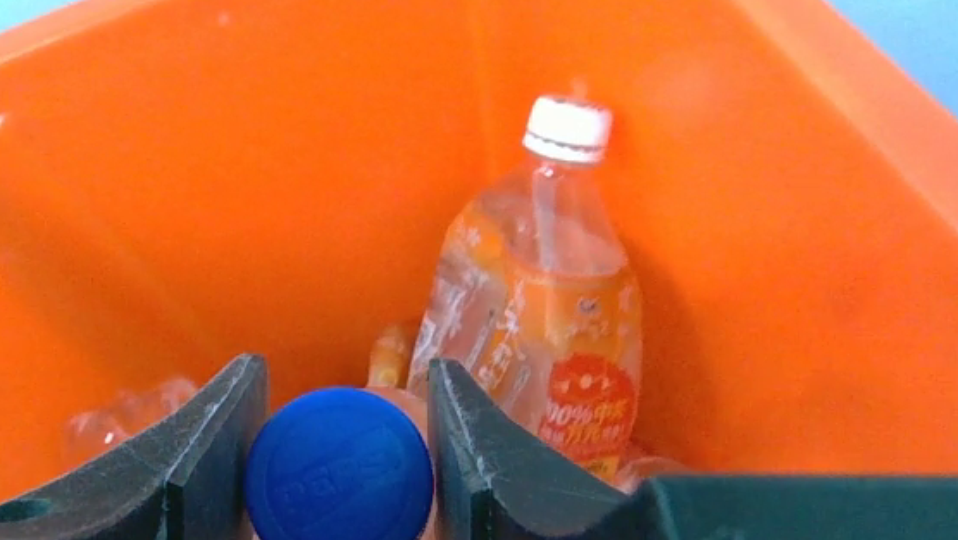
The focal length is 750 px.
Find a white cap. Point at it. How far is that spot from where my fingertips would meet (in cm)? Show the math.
Where the fingertips would meet: pixel (351, 375), depth ≈ 14.9 cm
White cap: pixel (567, 133), depth ≈ 28.2 cm
Forward = object depth - fingertip depth = 28.2 - 14.9 = 13.3 cm
Right of the fingertips ≈ 7.6 cm
Down from the fingertips ≈ -7.4 cm
Straight-line distance = √(forward² + right² + down²) = √(13.3² + 7.6² + (-7.4)²) = 17.0 cm
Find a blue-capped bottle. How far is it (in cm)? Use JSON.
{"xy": [338, 466], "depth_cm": 11.1}
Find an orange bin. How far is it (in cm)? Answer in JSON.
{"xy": [145, 194], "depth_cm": 31.3}
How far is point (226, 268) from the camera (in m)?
0.356
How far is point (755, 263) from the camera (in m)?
0.223
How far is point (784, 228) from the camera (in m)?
0.203
